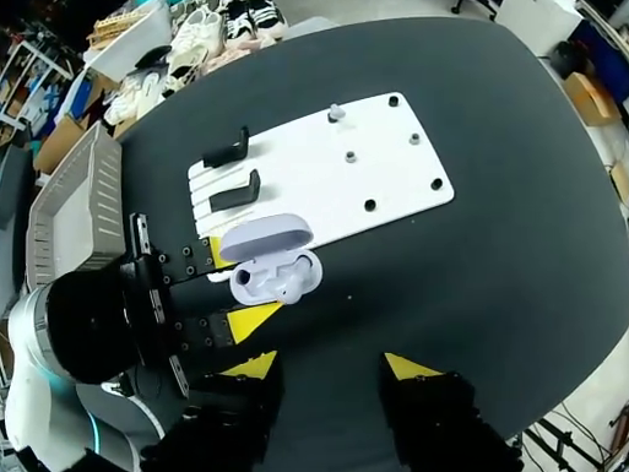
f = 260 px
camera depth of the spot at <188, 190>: 32.0 centimetres.
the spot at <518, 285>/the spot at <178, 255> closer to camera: The spot at <178, 255>.
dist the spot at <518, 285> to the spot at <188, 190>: 44.0 centimetres.
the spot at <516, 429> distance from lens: 19.6 centimetres.
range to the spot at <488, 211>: 25.7 centimetres.
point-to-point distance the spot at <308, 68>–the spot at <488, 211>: 31.6 centimetres.
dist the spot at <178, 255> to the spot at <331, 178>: 18.6 centimetres.
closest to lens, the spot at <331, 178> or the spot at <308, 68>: The spot at <331, 178>.
